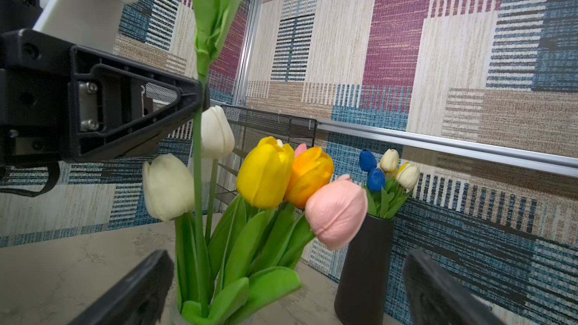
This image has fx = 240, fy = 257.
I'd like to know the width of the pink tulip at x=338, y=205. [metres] 0.044 metres.
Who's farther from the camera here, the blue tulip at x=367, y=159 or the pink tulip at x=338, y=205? The blue tulip.
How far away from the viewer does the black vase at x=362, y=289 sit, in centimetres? 47.3 centimetres.
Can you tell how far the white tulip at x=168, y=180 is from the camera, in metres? 0.172 metres.
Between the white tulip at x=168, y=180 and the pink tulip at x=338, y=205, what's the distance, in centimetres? 11.9 centimetres.
